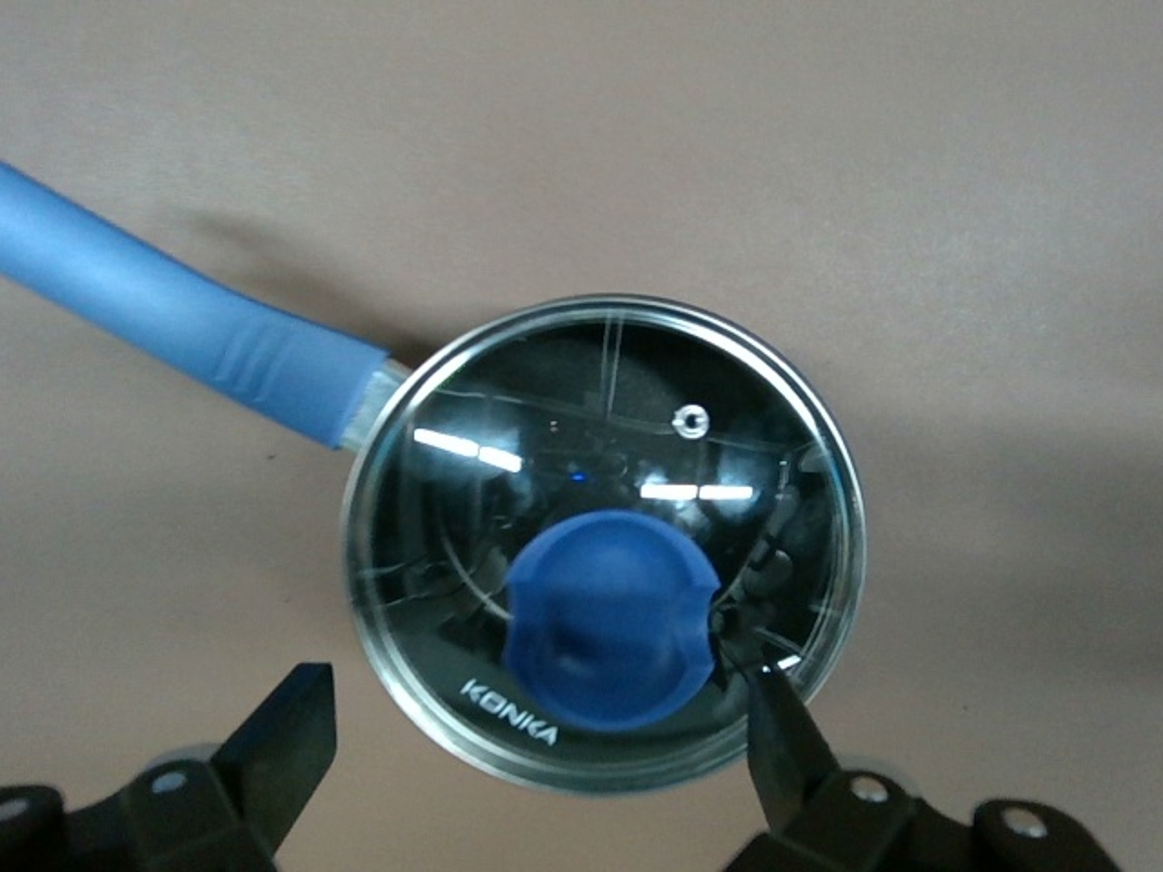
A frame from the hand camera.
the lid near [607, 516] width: 16.6 cm
